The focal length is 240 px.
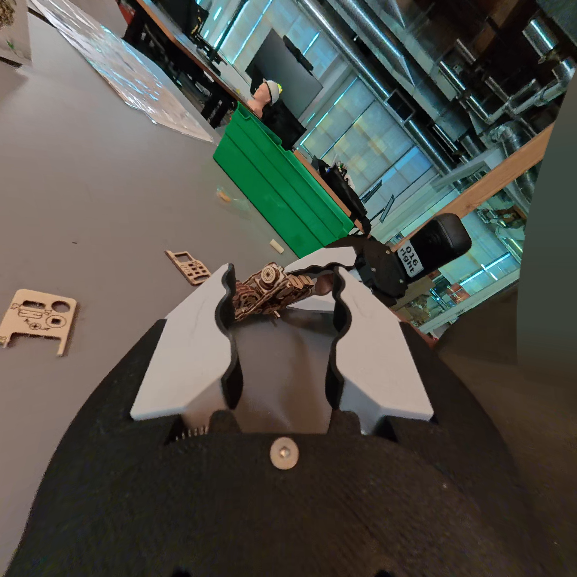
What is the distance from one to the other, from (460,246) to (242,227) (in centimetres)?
26.8

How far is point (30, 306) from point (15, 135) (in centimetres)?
14.6

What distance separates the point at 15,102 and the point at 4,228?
0.14m

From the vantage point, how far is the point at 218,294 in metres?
0.10

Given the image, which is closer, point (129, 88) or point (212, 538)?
point (212, 538)

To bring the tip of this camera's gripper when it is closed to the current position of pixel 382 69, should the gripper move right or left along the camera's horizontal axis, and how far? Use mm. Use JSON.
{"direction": "right", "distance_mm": 1830}

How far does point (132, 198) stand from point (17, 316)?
14.7 centimetres

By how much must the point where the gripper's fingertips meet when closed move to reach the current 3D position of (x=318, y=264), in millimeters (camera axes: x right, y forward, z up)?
(32, 103, 11)

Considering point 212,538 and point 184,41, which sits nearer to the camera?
point 212,538

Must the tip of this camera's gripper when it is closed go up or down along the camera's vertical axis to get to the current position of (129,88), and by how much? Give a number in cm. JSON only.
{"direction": "up", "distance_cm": 29.3}

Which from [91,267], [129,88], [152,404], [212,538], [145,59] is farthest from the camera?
[145,59]

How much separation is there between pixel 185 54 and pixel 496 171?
2.83 meters

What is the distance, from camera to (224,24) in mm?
4844

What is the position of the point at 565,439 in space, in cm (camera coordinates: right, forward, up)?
(18.4, 16.1, -10.0)

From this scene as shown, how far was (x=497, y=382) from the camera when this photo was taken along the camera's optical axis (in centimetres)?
21.6

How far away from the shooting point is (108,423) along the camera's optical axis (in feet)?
0.19

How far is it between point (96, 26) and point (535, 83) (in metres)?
4.00

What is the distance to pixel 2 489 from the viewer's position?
7.9cm

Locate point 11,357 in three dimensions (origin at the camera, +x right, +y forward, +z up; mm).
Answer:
(-114, 100, -29)

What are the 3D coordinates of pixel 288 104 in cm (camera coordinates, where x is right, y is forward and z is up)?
(0.3, 496.8, 378.4)

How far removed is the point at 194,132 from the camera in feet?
1.56

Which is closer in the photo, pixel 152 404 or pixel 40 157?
pixel 152 404

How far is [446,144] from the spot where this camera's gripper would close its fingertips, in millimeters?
6068

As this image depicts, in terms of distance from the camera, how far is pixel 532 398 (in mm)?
190

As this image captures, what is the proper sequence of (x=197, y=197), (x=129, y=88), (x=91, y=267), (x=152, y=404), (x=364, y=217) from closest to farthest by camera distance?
(x=152, y=404) < (x=91, y=267) < (x=197, y=197) < (x=129, y=88) < (x=364, y=217)

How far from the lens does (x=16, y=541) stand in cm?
7.5

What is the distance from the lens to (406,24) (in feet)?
11.04
